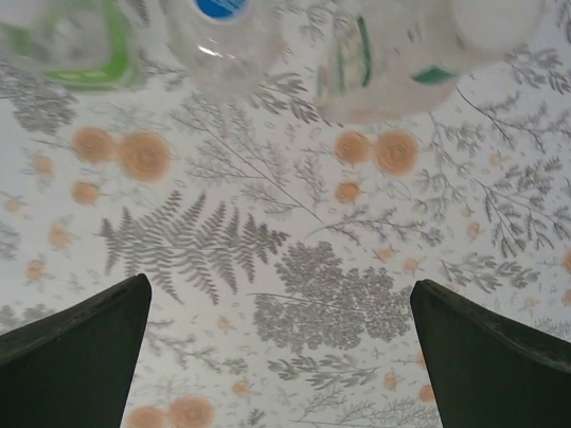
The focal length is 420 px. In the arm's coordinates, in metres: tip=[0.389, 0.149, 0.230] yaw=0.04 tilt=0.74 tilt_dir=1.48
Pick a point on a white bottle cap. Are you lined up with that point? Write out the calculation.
White bottle cap: pixel (496, 12)
Going straight down, the gripper lands at: (253, 220)
Gap right in the picture ≈ 0.084 m
Gap up in the picture ≈ 0.102 m
Picture right, in the arm's axes = (cos(yaw), sin(yaw)) = (cos(0.04), sin(0.04)) = (0.999, 0.040)
Picture up, in the arm's axes = (-sin(yaw), cos(yaw)) = (-0.040, 0.999)
Move = gap right · picture right + gap up · picture up = 0.084 · (0.999, 0.040) + 0.102 · (-0.040, 0.999) = (0.080, 0.105) m
New position = tip + move = (0.389, 0.149) + (0.080, 0.105) = (0.469, 0.254) m
Distance to move = √(0.080² + 0.105²) = 0.132 m
Lined up (within 0.02 m)? 0.132 ≥ 0.02, so no
